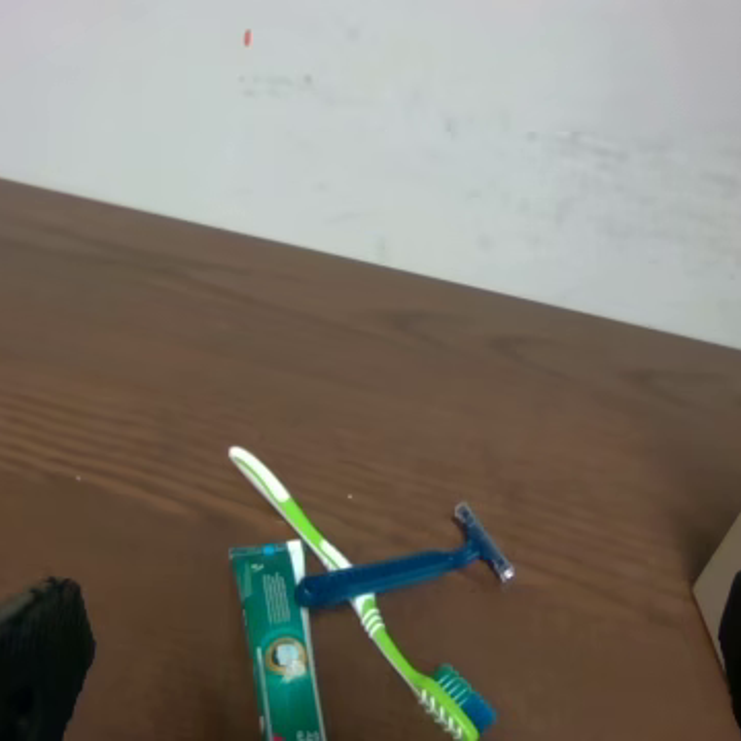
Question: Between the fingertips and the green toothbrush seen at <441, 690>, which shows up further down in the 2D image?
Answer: the green toothbrush seen at <441, 690>

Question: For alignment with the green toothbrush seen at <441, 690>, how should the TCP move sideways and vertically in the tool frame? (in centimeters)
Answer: 2.0 centimetres right, 15.4 centimetres down

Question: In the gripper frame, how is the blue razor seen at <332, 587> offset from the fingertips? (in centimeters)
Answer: 2.4 centimetres left, 13.6 centimetres down, 14.5 centimetres forward

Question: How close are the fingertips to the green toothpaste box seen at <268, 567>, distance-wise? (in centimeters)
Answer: about 20.9 centimetres

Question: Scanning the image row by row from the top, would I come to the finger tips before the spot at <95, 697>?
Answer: yes

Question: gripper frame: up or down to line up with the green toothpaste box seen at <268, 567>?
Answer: down

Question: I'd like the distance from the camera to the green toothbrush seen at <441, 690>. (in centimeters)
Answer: about 26.0 centimetres

